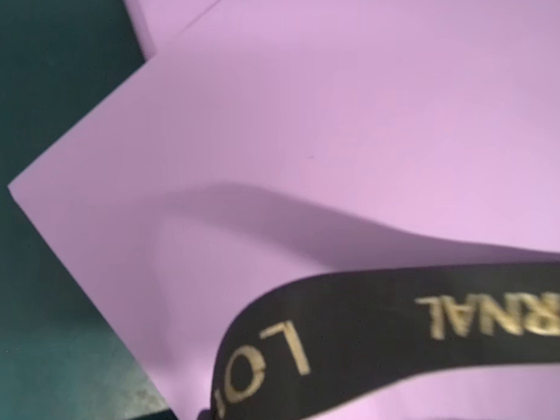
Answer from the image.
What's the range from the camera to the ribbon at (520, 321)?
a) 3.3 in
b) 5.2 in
b

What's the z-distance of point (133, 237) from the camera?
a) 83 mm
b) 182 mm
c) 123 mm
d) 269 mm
c

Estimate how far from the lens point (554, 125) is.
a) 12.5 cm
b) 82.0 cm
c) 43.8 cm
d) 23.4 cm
a

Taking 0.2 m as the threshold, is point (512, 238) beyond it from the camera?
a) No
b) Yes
a

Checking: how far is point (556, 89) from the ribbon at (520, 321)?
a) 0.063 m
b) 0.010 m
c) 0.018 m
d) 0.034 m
a

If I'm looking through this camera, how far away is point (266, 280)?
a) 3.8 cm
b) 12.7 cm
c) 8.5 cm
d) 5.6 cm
b

